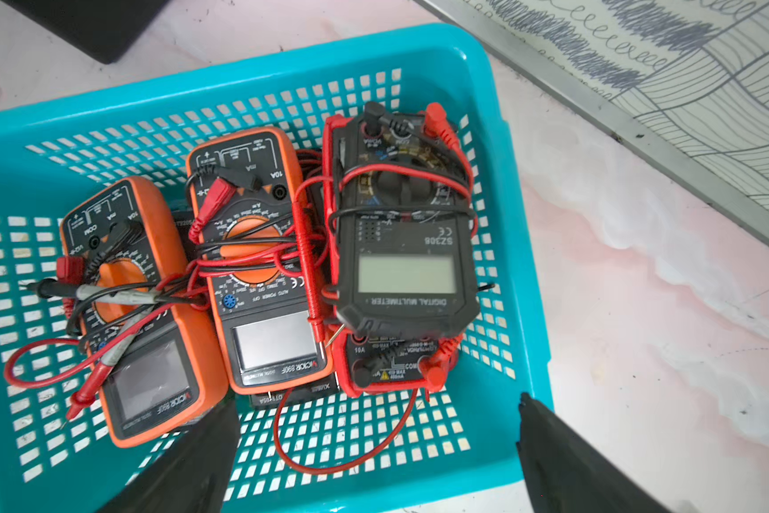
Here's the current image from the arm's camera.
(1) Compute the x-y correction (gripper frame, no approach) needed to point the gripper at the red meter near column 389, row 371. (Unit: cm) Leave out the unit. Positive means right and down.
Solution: [0.9, 5.7]
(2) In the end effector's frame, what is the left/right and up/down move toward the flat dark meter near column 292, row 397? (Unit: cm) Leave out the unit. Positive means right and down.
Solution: [-7.0, 12.9]
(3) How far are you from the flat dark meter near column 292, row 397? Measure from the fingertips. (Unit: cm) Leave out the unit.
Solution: 18.3
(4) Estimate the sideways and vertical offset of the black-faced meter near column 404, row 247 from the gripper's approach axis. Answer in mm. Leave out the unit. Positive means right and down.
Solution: [14, -24]
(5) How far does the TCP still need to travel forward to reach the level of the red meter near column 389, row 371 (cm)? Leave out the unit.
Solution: 7.0
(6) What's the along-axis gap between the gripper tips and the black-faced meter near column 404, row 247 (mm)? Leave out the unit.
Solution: 67
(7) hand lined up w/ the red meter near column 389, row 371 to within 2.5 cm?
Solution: nope
